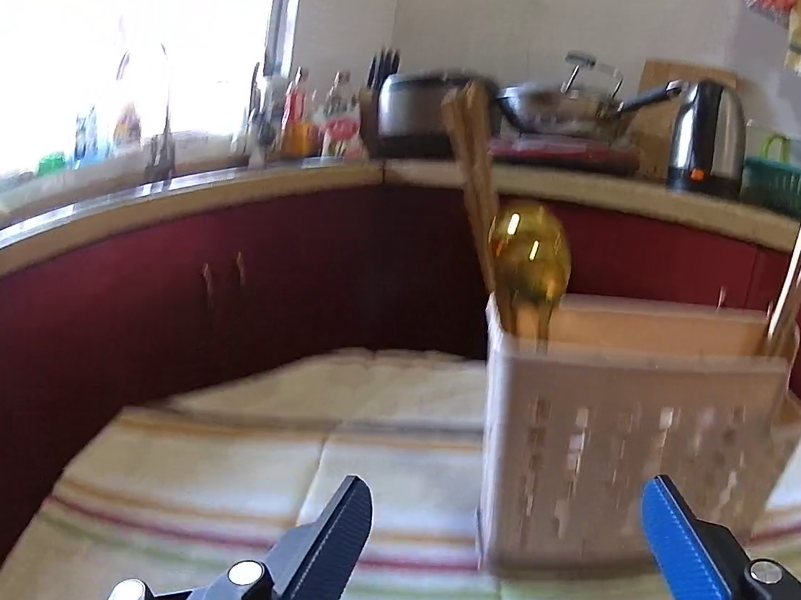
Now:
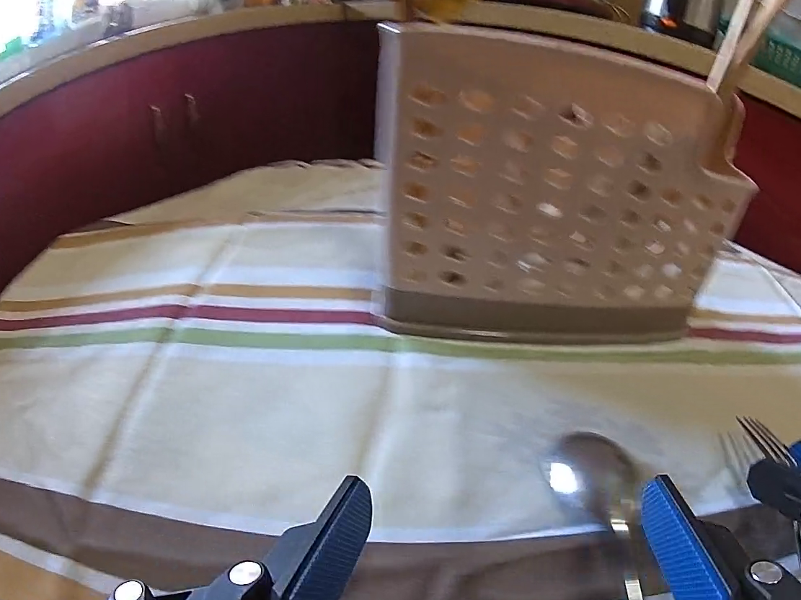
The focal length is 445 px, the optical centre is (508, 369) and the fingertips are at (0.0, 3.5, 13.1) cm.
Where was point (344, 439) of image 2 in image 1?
out of view
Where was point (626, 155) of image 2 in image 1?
[709, 434]
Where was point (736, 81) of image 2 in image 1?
[794, 316]
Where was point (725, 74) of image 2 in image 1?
[785, 318]
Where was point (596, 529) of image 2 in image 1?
out of view
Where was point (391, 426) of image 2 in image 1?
out of view
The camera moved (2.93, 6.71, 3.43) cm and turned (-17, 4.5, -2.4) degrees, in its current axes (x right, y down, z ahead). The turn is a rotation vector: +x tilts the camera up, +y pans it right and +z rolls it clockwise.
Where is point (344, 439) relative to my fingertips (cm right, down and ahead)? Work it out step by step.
In image 1: out of view, so can't triangulate
Depth by eye ≈ 17.1 cm
Right of the camera ≈ -6.7 cm
Down from the camera ≈ 2.9 cm
From the fingertips = (right, down, depth) - fingertips = (-6.7, 2.9, 17.1) - (0.0, 3.5, 13.1) = (-6.7, -0.6, 4.0) cm
Between the fingers? no
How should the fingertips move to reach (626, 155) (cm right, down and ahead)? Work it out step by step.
In image 1: (709, 434)
Lens distortion: too large to triangulate
Depth by eye ≈ 16.6 cm
Right of the camera ≈ 4.9 cm
Down from the camera ≈ -8.9 cm
From the fingertips = (right, down, depth) - fingertips = (4.9, -8.9, 16.6) - (0.0, 3.5, 13.1) = (4.9, -12.4, 3.5) cm
Between the fingers? no
